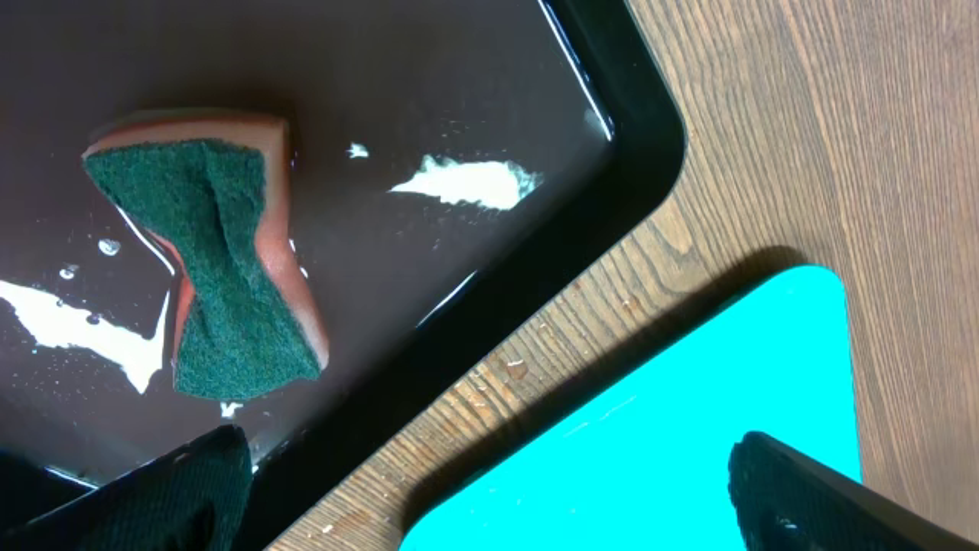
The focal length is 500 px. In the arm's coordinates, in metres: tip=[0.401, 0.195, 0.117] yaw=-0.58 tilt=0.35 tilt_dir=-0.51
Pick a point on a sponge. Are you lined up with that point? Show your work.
Sponge: at (191, 173)
Where the gripper would land: (387, 243)
Offset right in the image ≈ -0.057 m
Offset up in the image ≈ 0.038 m
Image right, in the arm's axes = (cos(yaw), sin(yaw)) = (cos(-0.58), sin(-0.58)) = (0.836, -0.548)
Image up, in the arm's axes = (-sin(yaw), cos(yaw)) = (0.548, 0.836)
Move = offset right × image right + offset up × image up = -0.057 × (0.836, -0.548) + 0.038 × (0.548, 0.836) = (-0.027, 0.063) m
Target = tip + move = (0.401, 0.195) + (-0.027, 0.063) = (0.374, 0.258) m
Distance to move = √((-0.027)² + 0.063²) = 0.069 m
Lined up (within 0.02 m)? 0.069 ≥ 0.02, so no
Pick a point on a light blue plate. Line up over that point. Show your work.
Light blue plate: at (614, 484)
Where the gripper would land: (387, 243)
Offset right in the image ≈ 0.130 m
Offset up in the image ≈ -0.182 m
Image right, in the arm's axes = (cos(yaw), sin(yaw)) = (cos(-0.58), sin(-0.58)) = (0.836, -0.548)
Image up, in the arm's axes = (-sin(yaw), cos(yaw)) = (0.548, 0.836)
Move = offset right × image right + offset up × image up = 0.130 × (0.836, -0.548) + (-0.182) × (0.548, 0.836) = (0.009, -0.223) m
Target = tip + move = (0.401, 0.195) + (0.009, -0.223) = (0.410, -0.028) m
Distance to move = √(0.009² + (-0.223)²) = 0.223 m
Lined up to begin with (within 0.02 m)? 0.223 ≥ 0.02, so no
